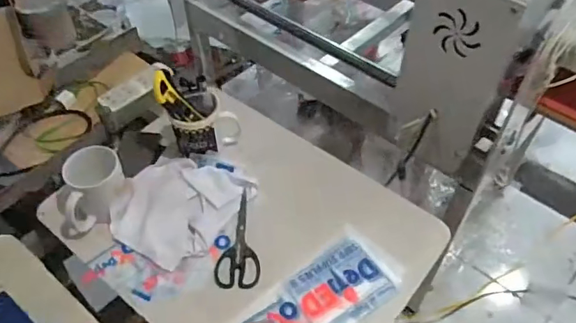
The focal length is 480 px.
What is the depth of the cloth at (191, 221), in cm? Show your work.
Edge pixels: (239, 170), (159, 267)
Physical span across the line of sight ≈ 19.5 cm
Span in the image = √((239 − 159)² + (267 − 170)²) = 126 px
Depth = focal length × physical span / span in the image = 480 × 19.5 / 126 = 74.3 cm
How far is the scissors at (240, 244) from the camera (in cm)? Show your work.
Edge pixels: (243, 189), (243, 289)
Physical span across the line of sight ≈ 15.1 cm
Span in the image = 289 − 189 = 100 px
Depth = focal length × physical span / span in the image = 480 × 15.1 / 100 = 72.5 cm
